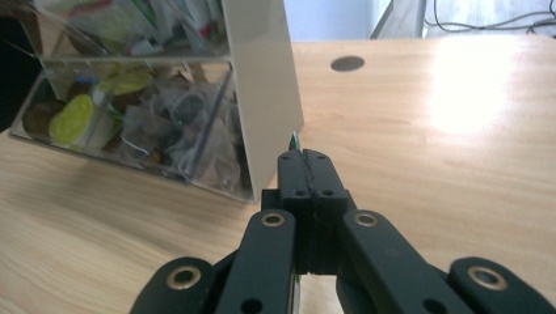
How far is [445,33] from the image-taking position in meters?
1.776

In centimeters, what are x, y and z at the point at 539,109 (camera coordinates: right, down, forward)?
(25.8, -4.8, 27.8)

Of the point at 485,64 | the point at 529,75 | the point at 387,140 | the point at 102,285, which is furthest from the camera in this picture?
the point at 485,64

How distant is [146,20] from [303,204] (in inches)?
7.68

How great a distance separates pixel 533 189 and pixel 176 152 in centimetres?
28.1

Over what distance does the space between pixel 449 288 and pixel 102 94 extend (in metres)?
0.321

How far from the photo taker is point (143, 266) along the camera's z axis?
0.798 ft

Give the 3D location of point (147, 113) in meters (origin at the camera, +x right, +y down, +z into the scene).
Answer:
(-0.123, -0.043, 0.271)

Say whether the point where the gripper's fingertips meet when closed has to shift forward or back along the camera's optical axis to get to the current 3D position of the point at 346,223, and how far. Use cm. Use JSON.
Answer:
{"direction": "back", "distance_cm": 4.3}

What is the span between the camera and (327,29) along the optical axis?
179.7cm

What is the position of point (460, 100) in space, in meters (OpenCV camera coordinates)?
(0.204, -0.064, 0.313)

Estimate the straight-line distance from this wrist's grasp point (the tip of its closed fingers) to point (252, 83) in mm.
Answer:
137

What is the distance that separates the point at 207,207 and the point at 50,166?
0.275 meters

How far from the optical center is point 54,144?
26.6cm

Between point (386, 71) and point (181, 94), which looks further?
point (386, 71)

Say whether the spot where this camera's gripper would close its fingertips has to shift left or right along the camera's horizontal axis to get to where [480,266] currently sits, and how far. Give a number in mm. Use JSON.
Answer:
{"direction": "right", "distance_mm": 31}

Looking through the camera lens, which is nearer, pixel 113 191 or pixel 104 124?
pixel 104 124

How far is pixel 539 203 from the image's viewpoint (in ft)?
0.691

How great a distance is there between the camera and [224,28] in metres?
0.198

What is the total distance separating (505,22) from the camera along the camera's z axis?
172.2 centimetres

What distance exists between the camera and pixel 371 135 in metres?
0.302

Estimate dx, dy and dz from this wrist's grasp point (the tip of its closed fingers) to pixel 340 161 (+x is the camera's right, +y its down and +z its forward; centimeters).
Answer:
(5.4, -0.4, 17.2)

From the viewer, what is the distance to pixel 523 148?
0.248 metres

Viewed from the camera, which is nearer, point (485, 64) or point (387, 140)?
point (387, 140)

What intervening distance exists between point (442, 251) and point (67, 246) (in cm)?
33.4

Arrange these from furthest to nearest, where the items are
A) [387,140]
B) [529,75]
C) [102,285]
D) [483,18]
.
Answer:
1. [483,18]
2. [529,75]
3. [387,140]
4. [102,285]

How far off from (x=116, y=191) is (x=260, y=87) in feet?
0.696
